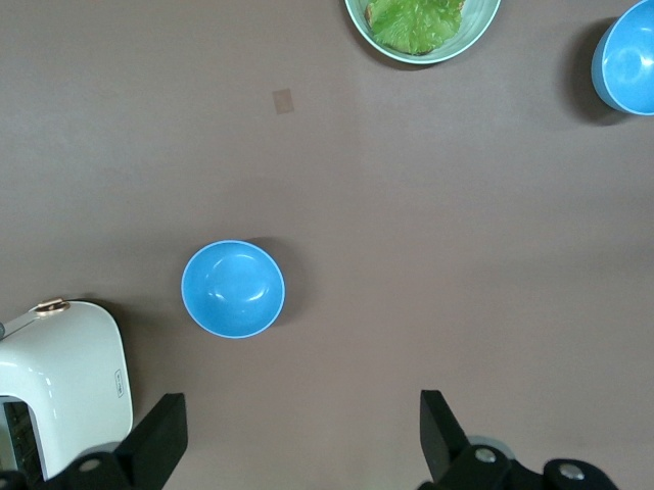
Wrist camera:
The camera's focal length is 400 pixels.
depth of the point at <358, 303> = 585 millimeters
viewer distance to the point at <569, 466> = 96 millimeters
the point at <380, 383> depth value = 614 millimeters
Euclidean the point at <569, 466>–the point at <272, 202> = 488 millimeters
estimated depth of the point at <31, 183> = 534 millimeters
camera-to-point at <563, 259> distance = 578 millimeters
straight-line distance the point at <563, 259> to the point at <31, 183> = 758 millimeters
